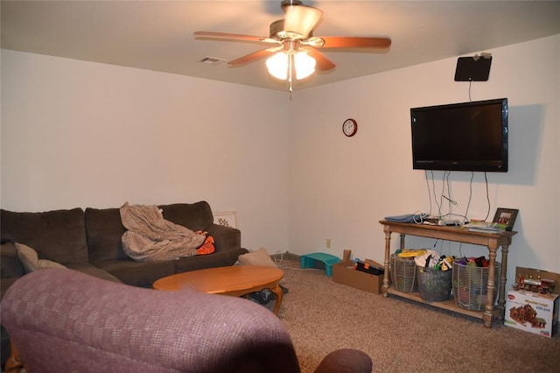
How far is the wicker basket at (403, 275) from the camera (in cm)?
384.8
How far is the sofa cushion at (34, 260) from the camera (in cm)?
283.2
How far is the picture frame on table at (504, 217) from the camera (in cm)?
348.6
